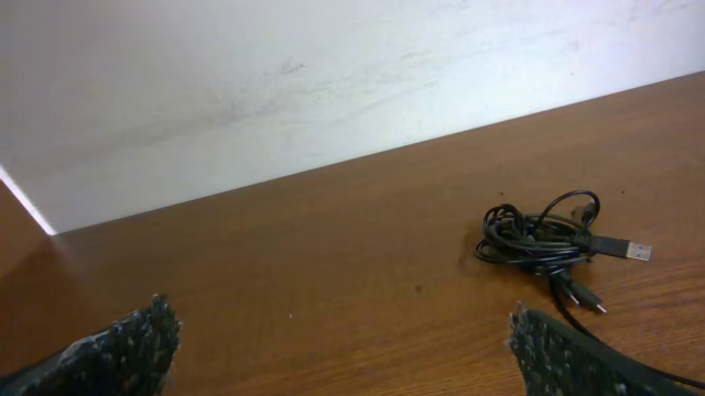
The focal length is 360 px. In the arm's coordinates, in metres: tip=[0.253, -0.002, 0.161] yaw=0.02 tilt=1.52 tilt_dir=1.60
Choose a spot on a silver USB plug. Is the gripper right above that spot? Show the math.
Silver USB plug: pixel (637, 252)
Going straight down, the gripper lands: below the picture
Gap right in the picture ≈ 0.215 m
Gap up in the picture ≈ 0.183 m
Picture right, in the arm's axes = (cos(yaw), sin(yaw)) = (cos(0.02), sin(0.02)) = (1.000, 0.020)
Picture up, in the arm's axes = (-sin(yaw), cos(yaw)) = (-0.020, 1.000)
Move = gap right × picture right + gap up × picture up = 0.215 × (1.000, 0.020) + 0.183 × (-0.020, 1.000) = (0.211, 0.187) m
Goal = tip + move = (0.253, -0.002) + (0.211, 0.187) = (0.464, 0.185) m
Distance to move = √(0.211² + 0.187²) = 0.282 m
Lined up (within 0.02 m)? 0.282 ≥ 0.02, so no
